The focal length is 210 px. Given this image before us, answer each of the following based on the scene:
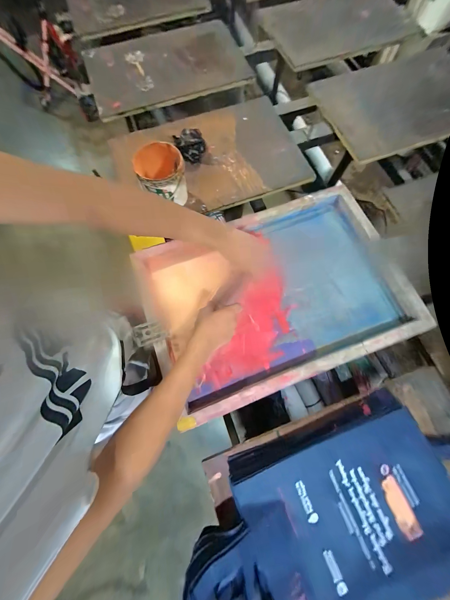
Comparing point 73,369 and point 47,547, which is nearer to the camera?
point 47,547

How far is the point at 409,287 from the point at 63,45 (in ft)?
9.21

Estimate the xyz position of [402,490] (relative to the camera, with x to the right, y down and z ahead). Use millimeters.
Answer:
(362, 389, 419)

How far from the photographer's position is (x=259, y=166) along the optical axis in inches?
27.18

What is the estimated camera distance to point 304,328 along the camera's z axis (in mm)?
533

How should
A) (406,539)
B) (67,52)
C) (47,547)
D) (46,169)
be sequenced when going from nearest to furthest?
(47,547) → (46,169) → (406,539) → (67,52)

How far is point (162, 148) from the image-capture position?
55.1 cm

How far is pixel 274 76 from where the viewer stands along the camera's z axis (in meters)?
1.70

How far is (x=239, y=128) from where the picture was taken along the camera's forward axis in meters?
0.72

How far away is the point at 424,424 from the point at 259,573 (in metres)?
0.47

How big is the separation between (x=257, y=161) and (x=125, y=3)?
1.20 metres

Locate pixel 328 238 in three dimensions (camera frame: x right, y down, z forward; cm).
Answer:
(30.5, -18.1, 60.3)

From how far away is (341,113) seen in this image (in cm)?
104.4

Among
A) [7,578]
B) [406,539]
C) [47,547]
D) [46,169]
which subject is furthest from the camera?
[406,539]

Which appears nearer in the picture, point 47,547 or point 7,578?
point 7,578

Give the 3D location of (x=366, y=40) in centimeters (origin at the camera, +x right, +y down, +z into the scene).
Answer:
(70.9, -129.8, 102.7)

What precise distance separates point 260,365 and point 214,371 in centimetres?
11.3

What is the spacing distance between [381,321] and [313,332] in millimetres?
179

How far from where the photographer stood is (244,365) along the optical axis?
50.4 centimetres

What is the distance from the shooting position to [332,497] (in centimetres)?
43.4

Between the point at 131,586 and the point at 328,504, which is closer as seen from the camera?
the point at 328,504

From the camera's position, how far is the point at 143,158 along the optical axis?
590mm

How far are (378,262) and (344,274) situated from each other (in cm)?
9.0
